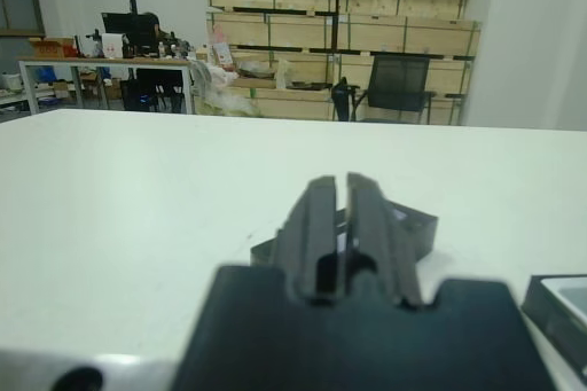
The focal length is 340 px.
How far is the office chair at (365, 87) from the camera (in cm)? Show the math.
Actual span ~ 61.9 cm
Edge pixels: (334, 87), (423, 89)
Span in the image = sqrt((423 - 334)**2 + (89 - 87)**2) = 89 px
Distance = focal length * actual span / span in the image = 340 * 61.9 / 89 = 236.5 cm
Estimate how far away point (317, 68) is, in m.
2.604
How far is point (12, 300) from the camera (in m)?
0.173
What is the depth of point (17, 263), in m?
0.203
